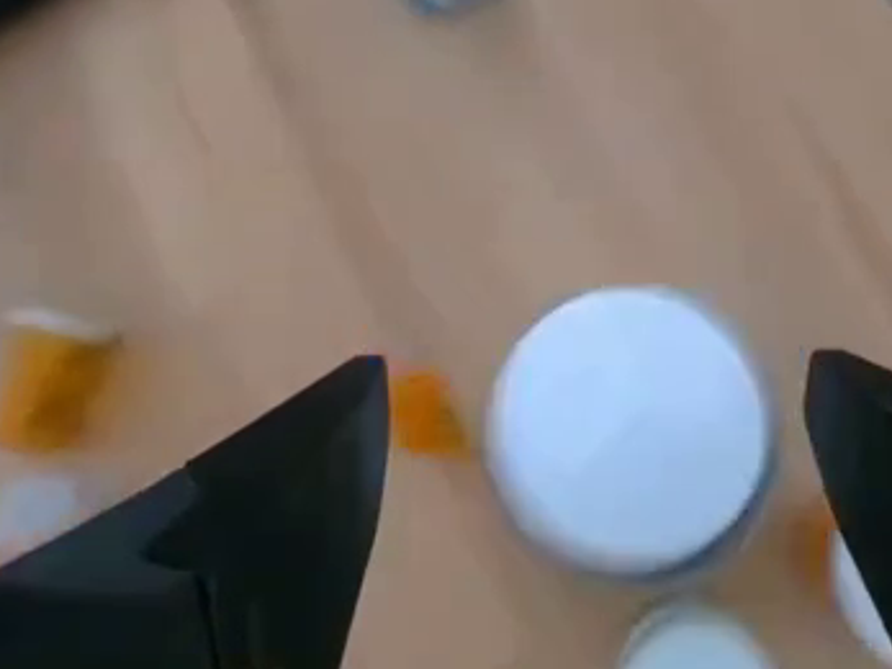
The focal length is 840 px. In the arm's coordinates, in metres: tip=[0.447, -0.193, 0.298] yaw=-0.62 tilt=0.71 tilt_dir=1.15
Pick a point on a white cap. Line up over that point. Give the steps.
White cap: at (628, 428)
Where the gripper would land: (640, 457)
Offset right in the image ≈ -0.003 m
Offset up in the image ≈ 0.005 m
Image right, in the arm's axes = (cos(yaw), sin(yaw)) = (cos(-0.62), sin(-0.62)) = (0.814, -0.581)
Image up, in the arm's axes = (-sin(yaw), cos(yaw)) = (0.581, 0.814)
Move = offset right × image right + offset up × image up = -0.003 × (0.814, -0.581) + 0.005 × (0.581, 0.814) = (0.000, 0.006) m
Target = tip + move = (0.447, -0.193) + (0.000, 0.006) = (0.447, -0.187) m
Length of the move = √(0.000² + 0.006²) = 0.006 m
Lined up to begin with (within 0.02 m)? 0.006 < 0.02, so yes
